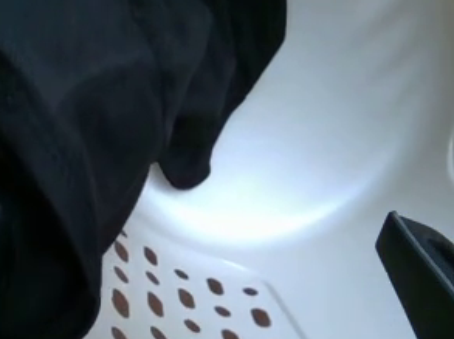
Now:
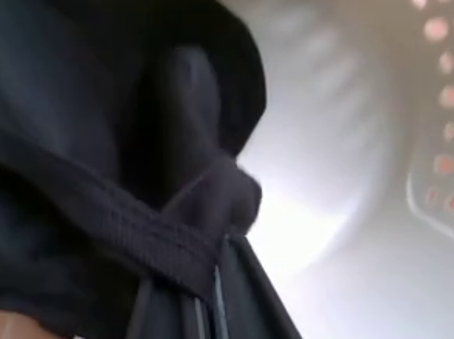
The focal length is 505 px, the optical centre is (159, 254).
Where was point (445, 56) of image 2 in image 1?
out of view
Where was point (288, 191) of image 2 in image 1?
[303, 145]
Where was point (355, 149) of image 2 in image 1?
[390, 97]
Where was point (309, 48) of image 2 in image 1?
out of view
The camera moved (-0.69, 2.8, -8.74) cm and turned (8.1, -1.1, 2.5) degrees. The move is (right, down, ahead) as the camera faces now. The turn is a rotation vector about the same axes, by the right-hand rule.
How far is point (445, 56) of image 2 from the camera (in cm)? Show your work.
In image 1: out of view, so can't triangulate
Depth: about 42.4 cm
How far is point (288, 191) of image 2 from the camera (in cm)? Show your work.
In image 1: (303, 145)
Lens distortion: small
Without the rotation = (303, 145) rotated by (-8.1, 1.1, -2.5) degrees = (307, 211)
Parallax in y = 211 - 191 = 20 px
Pixels from centre = 211 - 254 = -43 px
Depth = (focal length * move down - pixels from centre * move ahead) / parallax = (505 * 2.8 - (-43) * (-8.74)) / 20 = (1414 - 375.82) / 20 = 1038.18 / 20 = 51.9 cm
